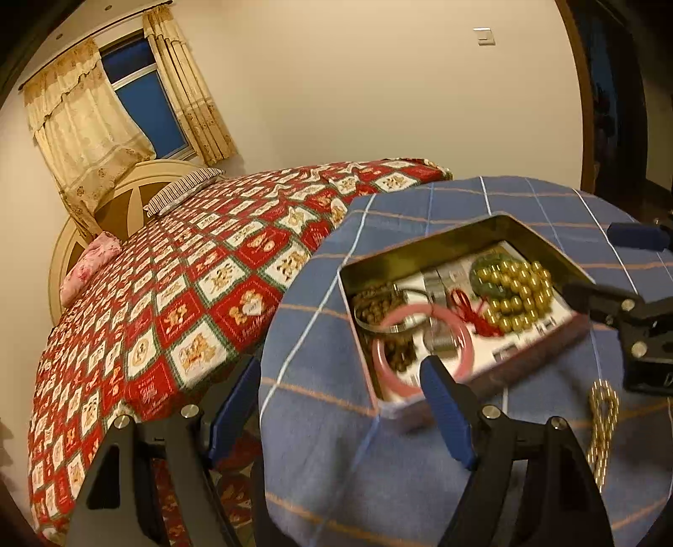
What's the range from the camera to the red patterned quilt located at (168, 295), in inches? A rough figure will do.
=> 16 in
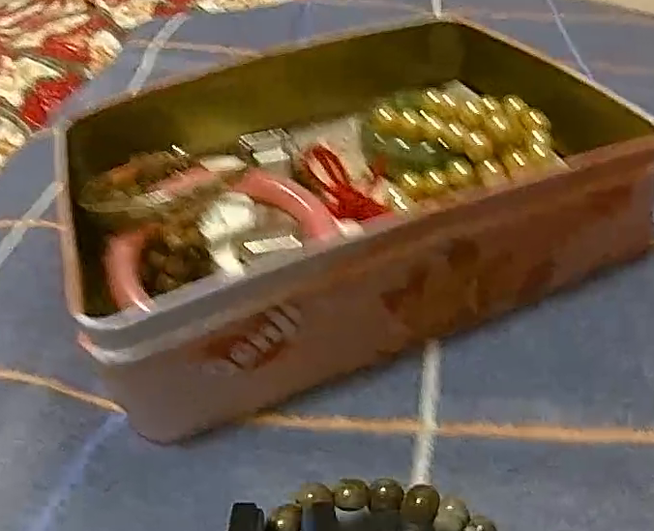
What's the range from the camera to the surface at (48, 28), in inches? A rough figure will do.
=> 21 in
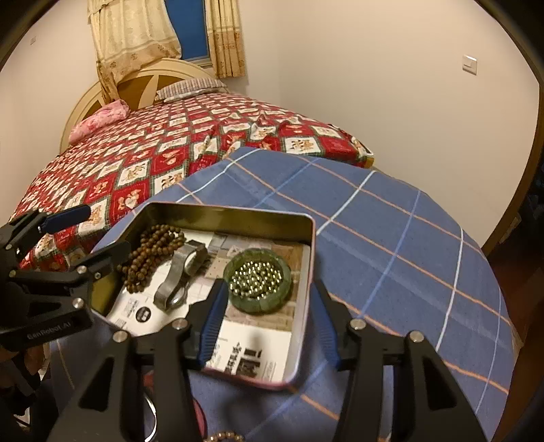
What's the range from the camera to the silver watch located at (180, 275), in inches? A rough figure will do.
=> 7 in
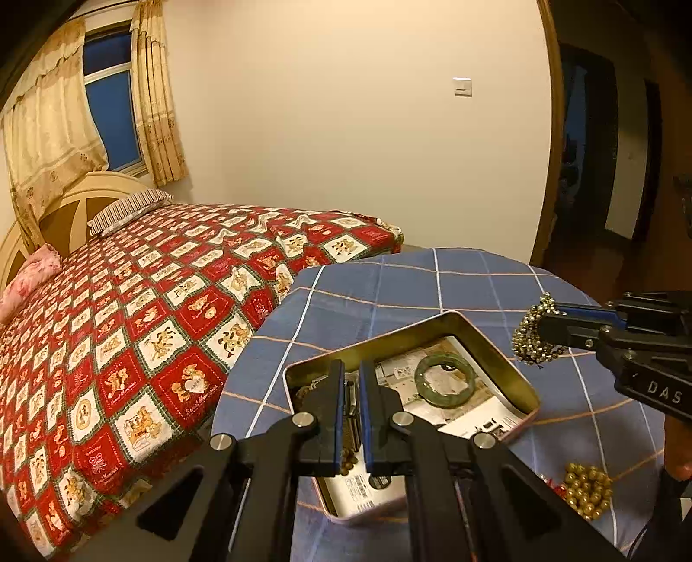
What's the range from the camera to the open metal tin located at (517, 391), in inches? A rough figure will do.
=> 8 in
